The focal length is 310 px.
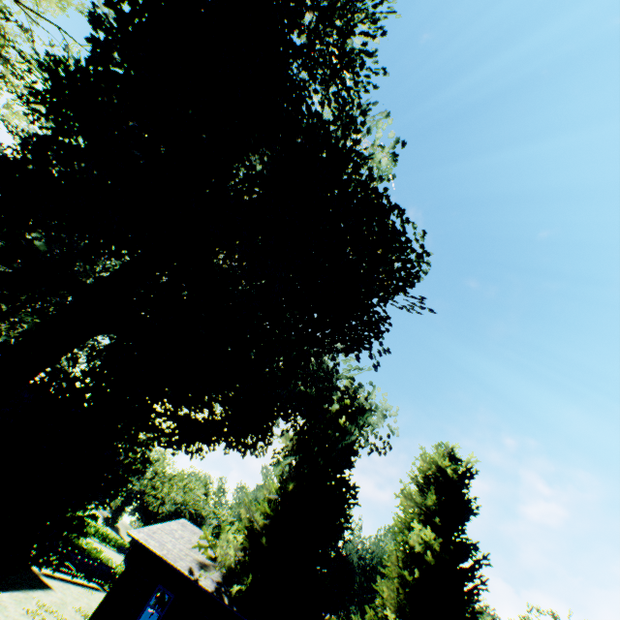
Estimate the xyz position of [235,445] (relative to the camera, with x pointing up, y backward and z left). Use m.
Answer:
(-8.88, -20.36, 4.87)

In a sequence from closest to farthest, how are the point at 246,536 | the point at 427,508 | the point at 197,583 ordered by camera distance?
the point at 197,583
the point at 246,536
the point at 427,508

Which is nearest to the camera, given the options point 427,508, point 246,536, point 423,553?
point 246,536

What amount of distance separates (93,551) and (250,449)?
28397 mm

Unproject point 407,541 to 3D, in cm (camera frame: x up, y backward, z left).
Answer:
(-2001, -2684, -843)

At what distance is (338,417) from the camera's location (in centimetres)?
2489

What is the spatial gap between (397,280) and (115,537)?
96339mm

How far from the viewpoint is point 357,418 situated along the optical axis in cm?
1919

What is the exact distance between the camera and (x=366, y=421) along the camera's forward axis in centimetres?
1962

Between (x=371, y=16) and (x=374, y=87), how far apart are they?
2.31m

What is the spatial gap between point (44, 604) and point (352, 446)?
1971cm

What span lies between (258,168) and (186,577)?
21.5m

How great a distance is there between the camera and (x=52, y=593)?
65.1 ft

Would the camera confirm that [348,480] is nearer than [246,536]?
No

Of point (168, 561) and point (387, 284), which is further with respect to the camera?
point (168, 561)

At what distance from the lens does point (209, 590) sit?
14930 millimetres

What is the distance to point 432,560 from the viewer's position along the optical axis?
24.4 meters

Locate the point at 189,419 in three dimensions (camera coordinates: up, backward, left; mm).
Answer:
(-7565, -21328, 8298)

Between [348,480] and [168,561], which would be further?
[348,480]

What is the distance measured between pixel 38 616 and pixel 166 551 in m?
6.55

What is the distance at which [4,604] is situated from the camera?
14.3 metres

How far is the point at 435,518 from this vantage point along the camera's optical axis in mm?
27391

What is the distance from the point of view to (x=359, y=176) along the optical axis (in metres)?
17.0
